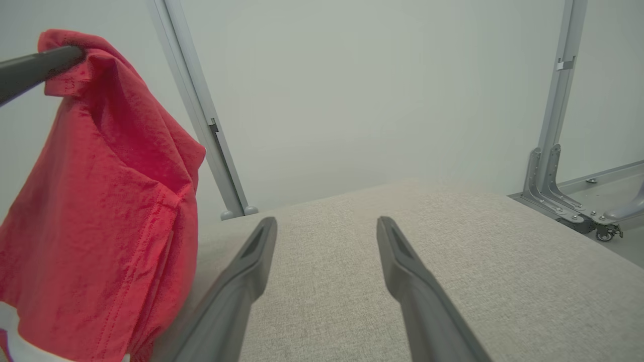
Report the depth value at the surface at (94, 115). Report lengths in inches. 7.6
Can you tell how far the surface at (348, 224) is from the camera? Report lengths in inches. 13.1
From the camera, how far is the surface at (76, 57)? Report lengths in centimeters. 17.5
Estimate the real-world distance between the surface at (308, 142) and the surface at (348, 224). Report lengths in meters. 0.412
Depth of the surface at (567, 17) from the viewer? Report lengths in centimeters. 62.6
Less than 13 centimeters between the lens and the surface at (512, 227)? no
